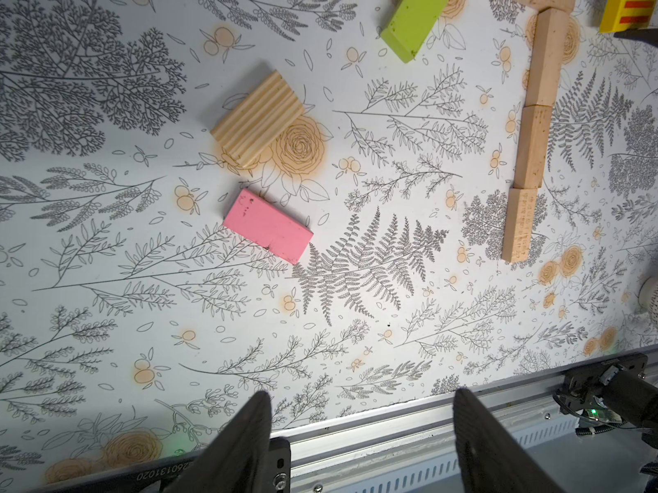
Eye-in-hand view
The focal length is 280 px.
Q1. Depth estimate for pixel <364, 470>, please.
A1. 32 centimeters

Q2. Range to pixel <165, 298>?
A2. 22 centimeters

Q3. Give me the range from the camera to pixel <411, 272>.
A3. 27 centimeters

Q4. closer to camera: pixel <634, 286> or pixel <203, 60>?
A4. pixel <203, 60>

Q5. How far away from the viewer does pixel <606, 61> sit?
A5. 27 centimeters

